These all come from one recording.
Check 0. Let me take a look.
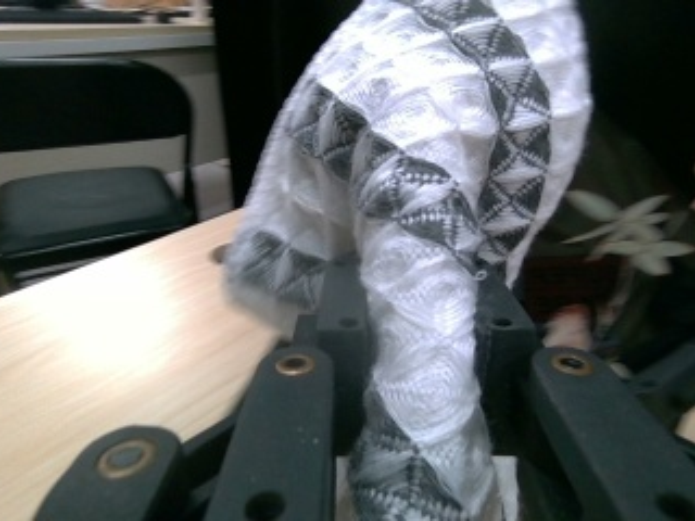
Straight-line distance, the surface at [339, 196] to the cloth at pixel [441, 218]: 27 millimetres.
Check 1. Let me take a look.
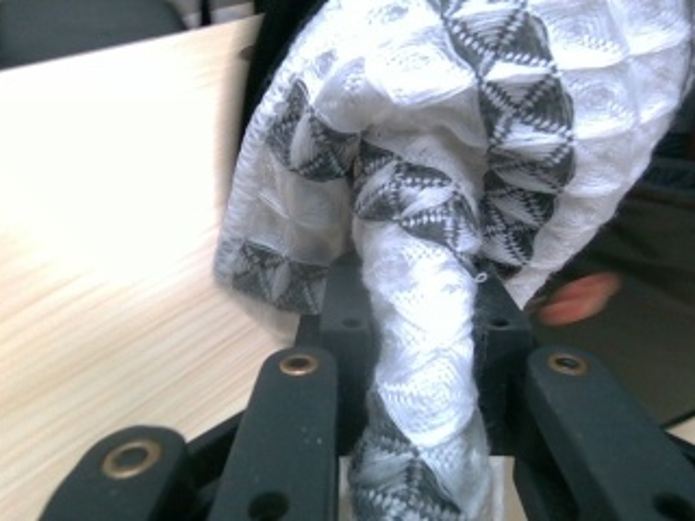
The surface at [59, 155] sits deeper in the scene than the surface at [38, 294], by 74 millimetres.
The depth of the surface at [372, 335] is 80 millimetres.
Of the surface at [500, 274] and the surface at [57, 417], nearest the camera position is the surface at [500, 274].
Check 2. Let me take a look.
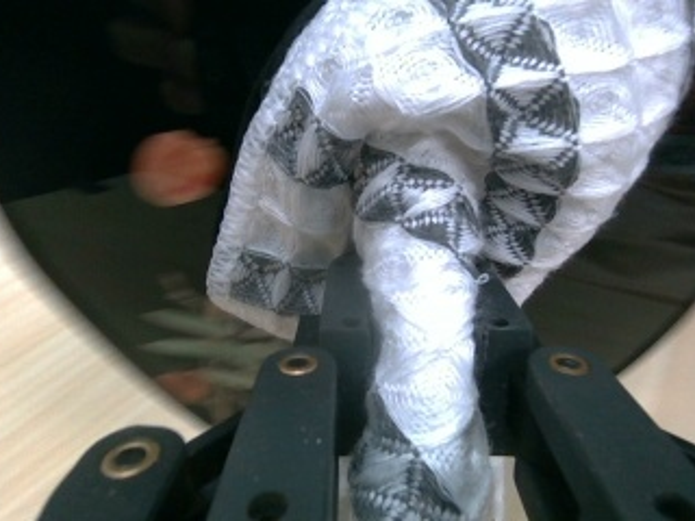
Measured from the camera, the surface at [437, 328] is 74 millimetres away.
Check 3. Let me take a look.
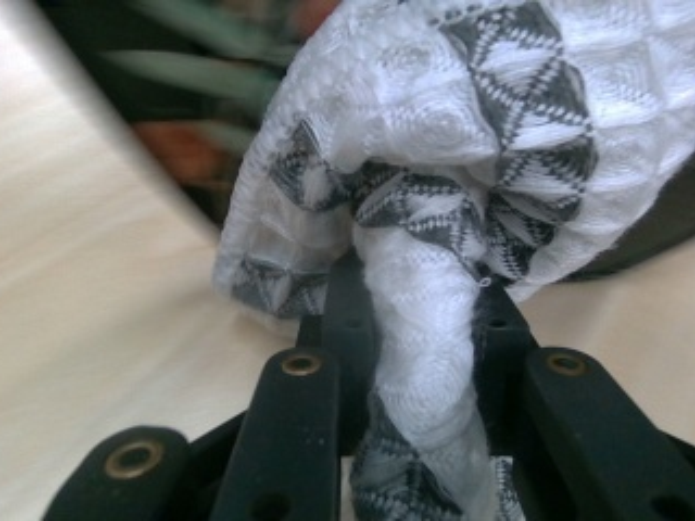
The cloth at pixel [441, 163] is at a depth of 70 millimetres.
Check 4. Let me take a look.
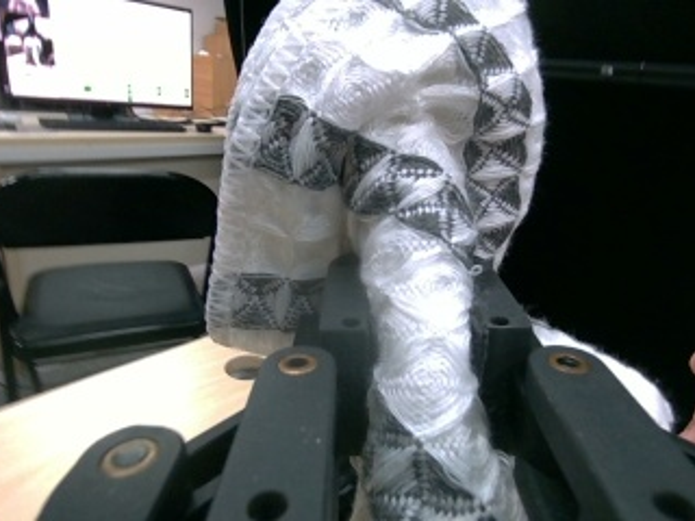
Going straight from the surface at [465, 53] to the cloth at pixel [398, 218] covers 35 millimetres.
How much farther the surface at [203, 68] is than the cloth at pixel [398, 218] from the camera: 2040 millimetres.
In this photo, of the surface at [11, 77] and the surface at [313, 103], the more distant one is the surface at [11, 77].
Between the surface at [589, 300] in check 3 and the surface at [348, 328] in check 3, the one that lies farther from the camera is the surface at [589, 300] in check 3.
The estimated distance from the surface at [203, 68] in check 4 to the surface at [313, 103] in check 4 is 2291 millimetres.
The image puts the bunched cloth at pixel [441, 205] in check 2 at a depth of 78 millimetres.
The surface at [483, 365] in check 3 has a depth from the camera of 77 millimetres.
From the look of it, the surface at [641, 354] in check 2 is 211 millimetres from the camera.
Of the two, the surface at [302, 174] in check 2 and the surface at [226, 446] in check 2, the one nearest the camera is the surface at [226, 446] in check 2.
